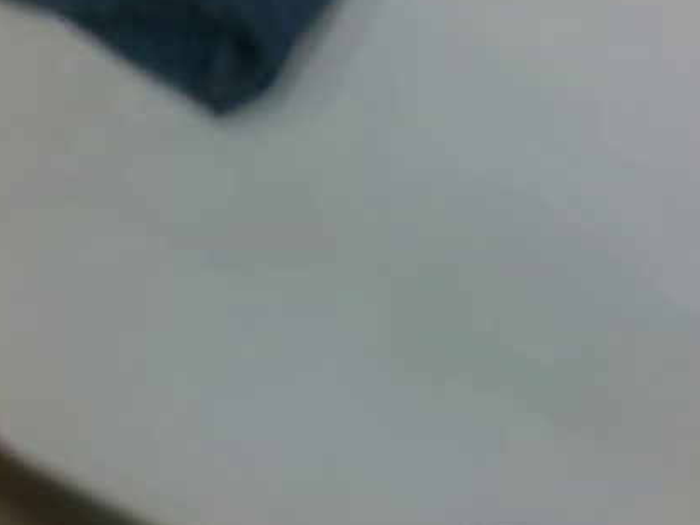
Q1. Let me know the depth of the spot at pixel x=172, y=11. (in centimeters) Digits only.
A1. 45.9

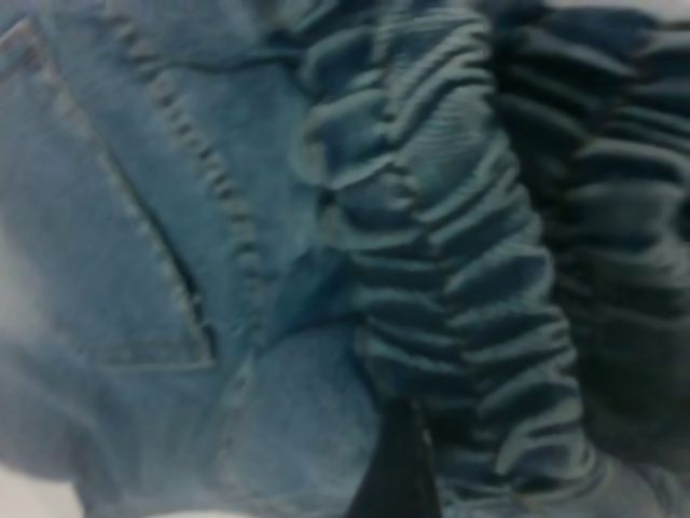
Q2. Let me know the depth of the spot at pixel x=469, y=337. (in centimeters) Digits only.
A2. 10.7

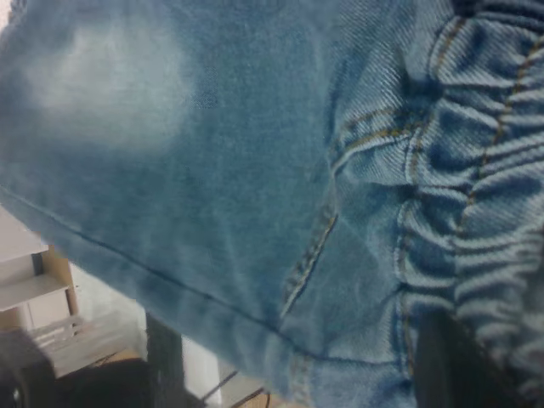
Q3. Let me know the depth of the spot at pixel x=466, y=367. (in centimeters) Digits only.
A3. 9.7

